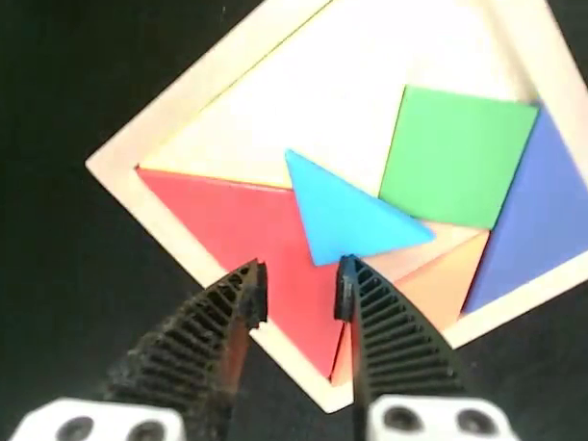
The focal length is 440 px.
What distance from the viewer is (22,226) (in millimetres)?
139

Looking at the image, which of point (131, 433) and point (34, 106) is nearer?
point (131, 433)

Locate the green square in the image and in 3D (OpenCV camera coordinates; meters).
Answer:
[457,154], at (0.046, -0.019, 0.124)

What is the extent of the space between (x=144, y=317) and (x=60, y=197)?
4.9 cm

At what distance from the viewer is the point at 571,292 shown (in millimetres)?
150

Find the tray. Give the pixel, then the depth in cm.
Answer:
(197, 93), 11.9 cm

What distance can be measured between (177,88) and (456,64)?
75 mm

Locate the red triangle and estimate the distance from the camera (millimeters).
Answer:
(246,231), 133 millimeters

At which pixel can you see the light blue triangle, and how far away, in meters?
[345,217], 0.129 meters

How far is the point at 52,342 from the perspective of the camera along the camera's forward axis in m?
0.158

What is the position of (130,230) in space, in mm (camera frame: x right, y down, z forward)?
(-52, 3, 139)

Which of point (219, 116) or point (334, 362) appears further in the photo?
point (334, 362)

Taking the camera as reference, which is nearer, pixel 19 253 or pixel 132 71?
pixel 132 71

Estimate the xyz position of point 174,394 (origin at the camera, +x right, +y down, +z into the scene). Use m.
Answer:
(-0.023, 0.033, 0.083)

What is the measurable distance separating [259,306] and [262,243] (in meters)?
0.021

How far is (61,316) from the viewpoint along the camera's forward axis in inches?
6.02

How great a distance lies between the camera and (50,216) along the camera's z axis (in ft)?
0.451

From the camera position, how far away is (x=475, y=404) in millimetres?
77

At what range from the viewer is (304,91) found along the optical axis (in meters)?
0.117

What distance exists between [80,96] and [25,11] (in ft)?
0.080

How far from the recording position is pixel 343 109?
4.71 inches
